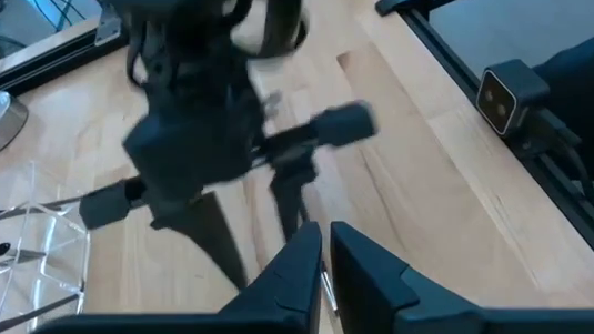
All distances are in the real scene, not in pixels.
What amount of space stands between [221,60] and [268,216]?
0.623ft

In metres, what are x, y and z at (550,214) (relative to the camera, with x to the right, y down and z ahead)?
(0.182, 0.035, 0.262)

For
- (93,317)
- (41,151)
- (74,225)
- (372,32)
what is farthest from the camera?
(41,151)

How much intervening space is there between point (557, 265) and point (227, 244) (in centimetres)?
22.0

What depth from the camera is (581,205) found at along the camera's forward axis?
0.845 feet

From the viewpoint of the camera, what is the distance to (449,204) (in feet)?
0.946

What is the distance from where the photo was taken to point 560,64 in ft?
2.327

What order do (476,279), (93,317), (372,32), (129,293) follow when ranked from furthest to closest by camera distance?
(372,32) → (129,293) → (476,279) → (93,317)

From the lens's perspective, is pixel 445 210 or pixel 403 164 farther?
pixel 403 164

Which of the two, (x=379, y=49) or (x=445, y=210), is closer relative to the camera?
(x=445, y=210)

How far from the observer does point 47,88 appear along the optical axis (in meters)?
0.613

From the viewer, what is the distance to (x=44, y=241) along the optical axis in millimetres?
400

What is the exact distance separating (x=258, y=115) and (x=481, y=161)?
0.207 m

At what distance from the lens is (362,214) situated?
0.305 m

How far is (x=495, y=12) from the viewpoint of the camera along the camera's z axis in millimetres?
1639

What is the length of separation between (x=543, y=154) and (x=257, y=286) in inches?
11.81

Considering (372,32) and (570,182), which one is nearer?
(570,182)

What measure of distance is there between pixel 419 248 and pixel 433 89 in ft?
0.550

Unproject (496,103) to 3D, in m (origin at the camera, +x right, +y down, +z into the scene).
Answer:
(0.159, -0.050, 0.290)

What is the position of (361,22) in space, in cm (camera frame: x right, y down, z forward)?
(8.1, -18.2, 45.6)

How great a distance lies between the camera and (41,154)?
0.503m

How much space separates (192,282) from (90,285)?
0.117 meters

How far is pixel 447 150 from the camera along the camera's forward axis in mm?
317
